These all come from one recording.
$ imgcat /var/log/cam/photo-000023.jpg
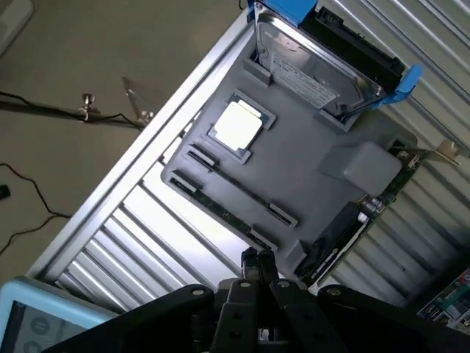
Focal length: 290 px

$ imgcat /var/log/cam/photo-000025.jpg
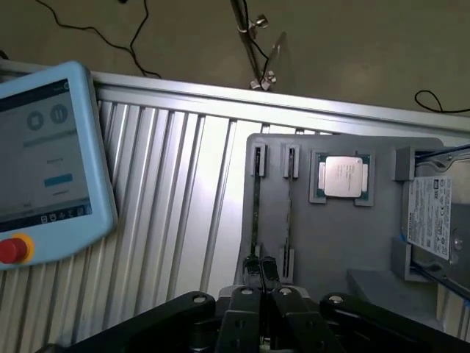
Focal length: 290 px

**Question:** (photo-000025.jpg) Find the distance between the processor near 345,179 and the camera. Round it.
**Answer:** approx. 30 cm

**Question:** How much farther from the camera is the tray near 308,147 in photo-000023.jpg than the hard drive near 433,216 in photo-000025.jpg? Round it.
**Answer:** 9 cm

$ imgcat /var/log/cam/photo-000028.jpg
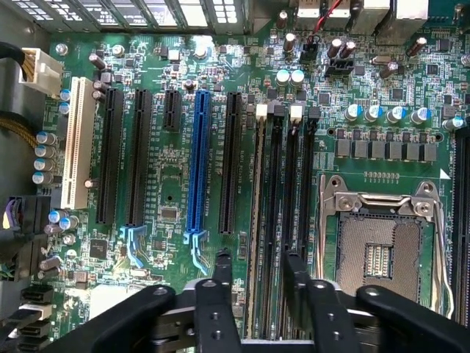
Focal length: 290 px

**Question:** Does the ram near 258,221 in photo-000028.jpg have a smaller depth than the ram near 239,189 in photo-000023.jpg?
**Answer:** yes

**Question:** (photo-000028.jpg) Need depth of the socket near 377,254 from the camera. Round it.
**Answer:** approx. 18 cm

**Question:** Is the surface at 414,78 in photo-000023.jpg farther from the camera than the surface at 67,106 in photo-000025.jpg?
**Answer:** no

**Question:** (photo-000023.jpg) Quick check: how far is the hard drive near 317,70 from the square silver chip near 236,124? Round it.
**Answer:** approx. 13 cm

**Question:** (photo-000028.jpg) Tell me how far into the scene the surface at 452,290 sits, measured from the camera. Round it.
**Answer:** approx. 17 cm

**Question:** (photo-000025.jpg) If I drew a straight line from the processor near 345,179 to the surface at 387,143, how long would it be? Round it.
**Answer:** approx. 6 cm

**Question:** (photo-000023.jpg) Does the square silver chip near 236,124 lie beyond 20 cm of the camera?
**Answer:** yes

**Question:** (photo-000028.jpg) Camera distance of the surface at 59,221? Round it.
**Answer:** approx. 19 cm

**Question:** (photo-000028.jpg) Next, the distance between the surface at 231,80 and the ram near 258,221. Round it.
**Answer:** approx. 9 cm

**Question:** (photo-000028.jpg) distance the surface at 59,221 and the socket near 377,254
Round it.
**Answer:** approx. 21 cm

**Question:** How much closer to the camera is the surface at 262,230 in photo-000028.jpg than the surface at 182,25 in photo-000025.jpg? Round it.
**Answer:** 105 cm

